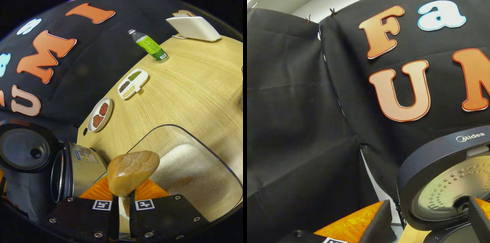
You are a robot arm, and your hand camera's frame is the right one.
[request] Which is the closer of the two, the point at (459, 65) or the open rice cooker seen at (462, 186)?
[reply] The open rice cooker seen at (462, 186)
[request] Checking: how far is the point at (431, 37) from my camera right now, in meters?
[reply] 0.674 m
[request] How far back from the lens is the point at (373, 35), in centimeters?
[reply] 86.4 cm
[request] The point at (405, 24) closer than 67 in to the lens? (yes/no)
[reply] Yes
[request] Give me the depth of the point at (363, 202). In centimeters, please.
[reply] 91.9 cm
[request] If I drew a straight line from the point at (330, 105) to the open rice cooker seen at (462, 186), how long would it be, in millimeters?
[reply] 886 mm
